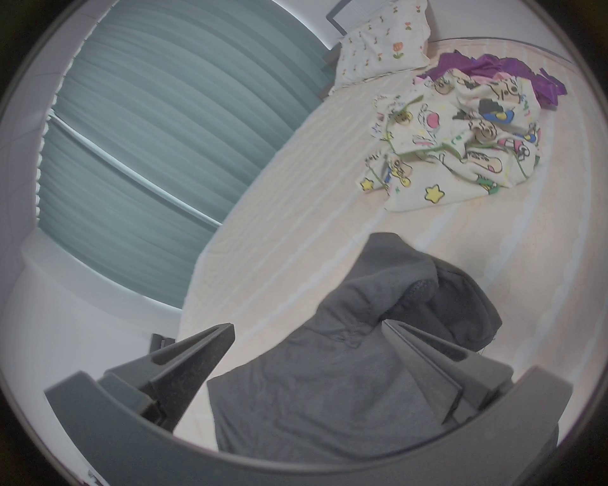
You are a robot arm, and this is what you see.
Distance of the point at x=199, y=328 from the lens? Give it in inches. about 21.1 in
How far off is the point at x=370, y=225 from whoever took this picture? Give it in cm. about 22.5 cm
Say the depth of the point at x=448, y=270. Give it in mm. about 123 mm
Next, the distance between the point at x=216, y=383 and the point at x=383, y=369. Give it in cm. about 39.0 cm
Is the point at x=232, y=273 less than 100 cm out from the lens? yes
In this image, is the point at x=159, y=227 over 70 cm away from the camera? yes
